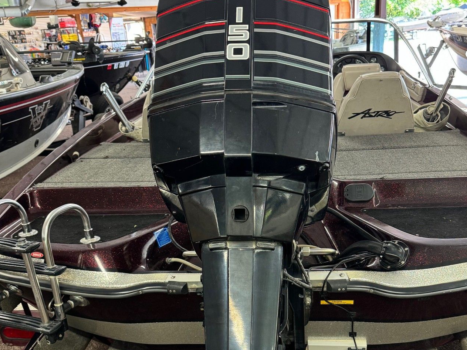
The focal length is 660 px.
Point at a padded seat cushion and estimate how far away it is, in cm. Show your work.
Position in the image: (376, 106)
Endpoints: (338, 120), (408, 94)
Size in the image = √((408 - 338)² + (120 - 94)²) = 75 px
Real size ≈ 37.9 cm
Depth = focal length × real size / size in the image = 660 × 37.9 / 75 = 333.5 cm
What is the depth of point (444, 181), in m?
2.72
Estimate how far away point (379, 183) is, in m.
2.72
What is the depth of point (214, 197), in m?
1.87
